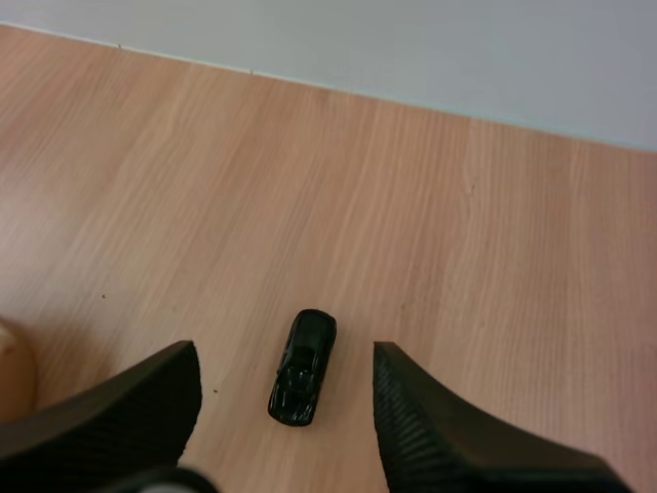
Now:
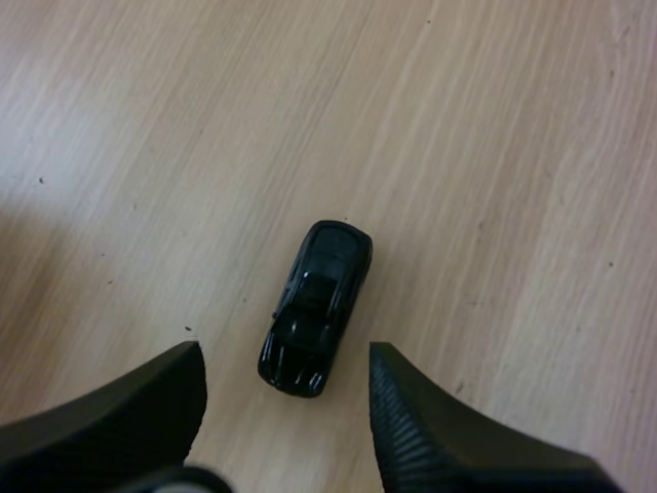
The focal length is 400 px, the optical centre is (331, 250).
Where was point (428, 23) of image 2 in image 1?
[359, 184]
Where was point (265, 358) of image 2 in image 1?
[273, 402]
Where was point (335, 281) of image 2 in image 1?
[315, 346]
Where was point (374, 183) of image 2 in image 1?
[334, 284]
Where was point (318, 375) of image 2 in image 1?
[309, 408]
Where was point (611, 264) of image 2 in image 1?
[483, 323]
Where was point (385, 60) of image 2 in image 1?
[334, 207]
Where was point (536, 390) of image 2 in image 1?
hidden
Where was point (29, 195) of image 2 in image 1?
[95, 307]
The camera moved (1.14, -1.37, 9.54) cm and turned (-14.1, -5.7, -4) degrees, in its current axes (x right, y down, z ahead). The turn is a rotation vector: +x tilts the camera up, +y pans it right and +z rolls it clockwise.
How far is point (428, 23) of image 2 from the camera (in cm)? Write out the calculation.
In image 1: (359, 184)
Lens distortion: small
Without the rotation = (359, 184) rotated by (14.1, 5.7, 4) degrees = (412, 79)
Parallax in y = 79 − 23 = 56 px
Pixels from centre = 79 − 250 = -171 px
Depth = (focal length × move down − pixels from centre × move ahead) ÷ parallax = (400 × (-1.37) − (-171) × 9.54) ÷ 56 = (-548 − (-1631.34)) ÷ 56 = 1083.34 ÷ 56 = 19.3 cm
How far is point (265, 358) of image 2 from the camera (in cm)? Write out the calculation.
In image 1: (273, 402)
Lens distortion: small
Without the rotation = (273, 402) rotated by (14.1, 5.7, 4) degrees = (309, 293)
Parallax in y = 293 − 358 = -65 px
Pixels from centre = 293 − 250 = 43 px
Depth = (focal length × move down − pixels from centre × move ahead) ÷ parallax = (400 × (-1.37) − 43 × 9.54) ÷ (-65) = (-548 − 410.22) ÷ (-65) = -958.22 ÷ (-65) = 14.7 cm
